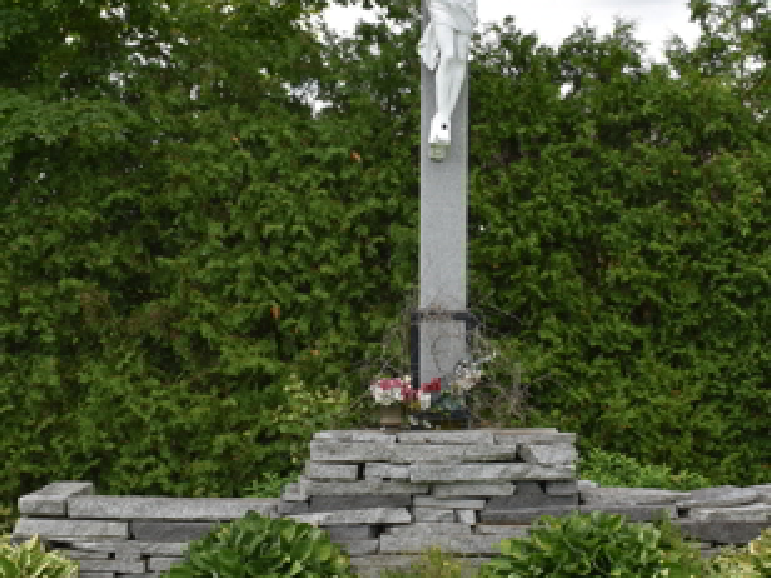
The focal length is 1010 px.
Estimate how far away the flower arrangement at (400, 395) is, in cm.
514.8
